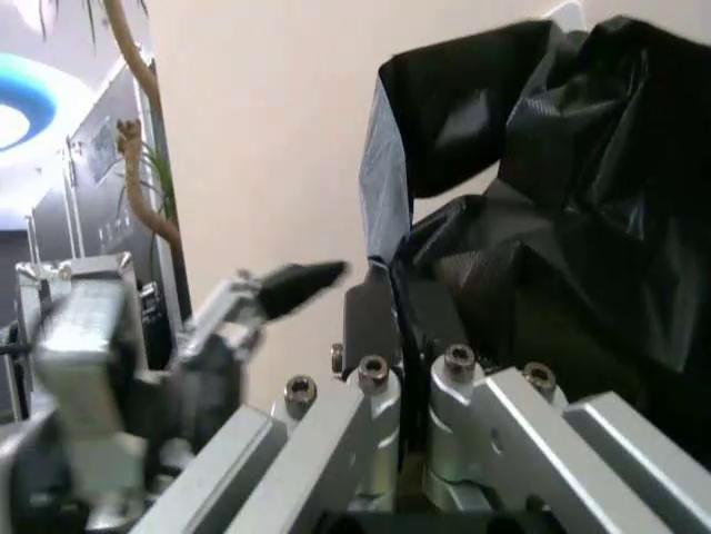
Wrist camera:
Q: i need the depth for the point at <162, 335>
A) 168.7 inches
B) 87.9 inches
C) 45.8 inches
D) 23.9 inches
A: C
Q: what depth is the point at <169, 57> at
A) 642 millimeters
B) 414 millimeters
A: A
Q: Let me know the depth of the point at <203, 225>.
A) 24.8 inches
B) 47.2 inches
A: A
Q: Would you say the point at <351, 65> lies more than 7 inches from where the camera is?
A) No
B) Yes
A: B
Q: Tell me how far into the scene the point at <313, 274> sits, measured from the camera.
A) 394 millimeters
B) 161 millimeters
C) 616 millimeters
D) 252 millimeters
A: D
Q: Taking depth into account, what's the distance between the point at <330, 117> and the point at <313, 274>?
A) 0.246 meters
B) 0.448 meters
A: A
